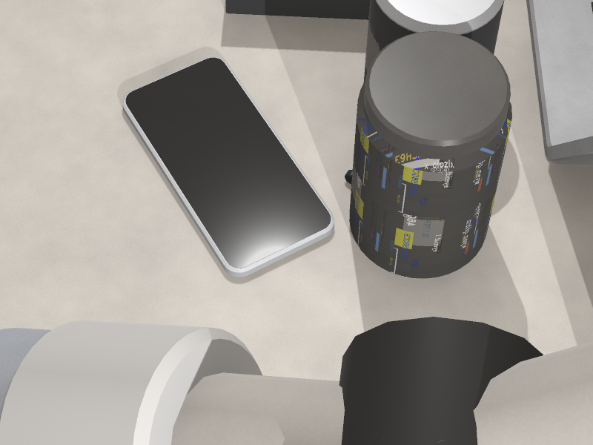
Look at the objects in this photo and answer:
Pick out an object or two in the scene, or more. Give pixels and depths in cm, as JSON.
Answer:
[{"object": "phone", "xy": [227, 166], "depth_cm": 86.0}]

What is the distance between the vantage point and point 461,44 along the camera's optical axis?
75.3 centimetres

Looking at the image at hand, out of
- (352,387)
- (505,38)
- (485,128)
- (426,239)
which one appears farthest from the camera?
(505,38)

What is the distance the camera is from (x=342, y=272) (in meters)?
0.831

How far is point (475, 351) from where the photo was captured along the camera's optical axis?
0.366 metres

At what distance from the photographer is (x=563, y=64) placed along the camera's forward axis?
899mm

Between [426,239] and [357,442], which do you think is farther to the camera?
[426,239]

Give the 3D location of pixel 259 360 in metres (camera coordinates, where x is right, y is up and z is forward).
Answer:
(-0.020, -0.075, 0.801)

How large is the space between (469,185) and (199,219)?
0.170 m

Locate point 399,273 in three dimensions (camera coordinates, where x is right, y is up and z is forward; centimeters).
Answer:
(5.8, -2.8, 82.2)

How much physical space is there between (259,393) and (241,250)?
437 mm

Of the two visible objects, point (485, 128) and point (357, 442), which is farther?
point (485, 128)

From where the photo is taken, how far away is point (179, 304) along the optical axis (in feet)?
2.687

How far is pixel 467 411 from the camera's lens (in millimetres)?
357

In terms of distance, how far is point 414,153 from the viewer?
730mm

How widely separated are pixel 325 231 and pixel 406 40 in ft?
0.444

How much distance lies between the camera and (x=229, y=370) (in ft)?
1.378

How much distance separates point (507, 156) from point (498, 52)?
0.261ft
